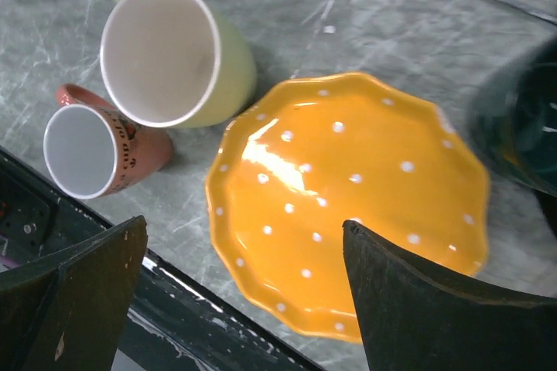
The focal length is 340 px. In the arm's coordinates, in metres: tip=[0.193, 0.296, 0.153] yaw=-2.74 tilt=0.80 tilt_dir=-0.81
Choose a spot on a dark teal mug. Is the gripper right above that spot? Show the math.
Dark teal mug: at (540, 131)
Where the gripper would land: (300, 190)
Error right in the image ≈ 0.157 m
Error up in the image ≈ 0.044 m
Image right, in the arm's axes = (cos(yaw), sin(yaw)) = (cos(-2.74), sin(-2.74)) = (-0.920, -0.391)
Image up, in the arm's axes = (-sin(yaw), cos(yaw)) = (0.391, -0.920)
Move = error right × image right + error up × image up = 0.157 × (-0.920, -0.391) + 0.044 × (0.391, -0.920) = (-0.127, -0.102) m
New position = tip + move = (0.193, 0.296) + (-0.127, -0.102) = (0.066, 0.194) m
Distance to move = √((-0.127)² + (-0.102)²) = 0.163 m
Lined up (within 0.02 m)? 0.163 ≥ 0.02, so no
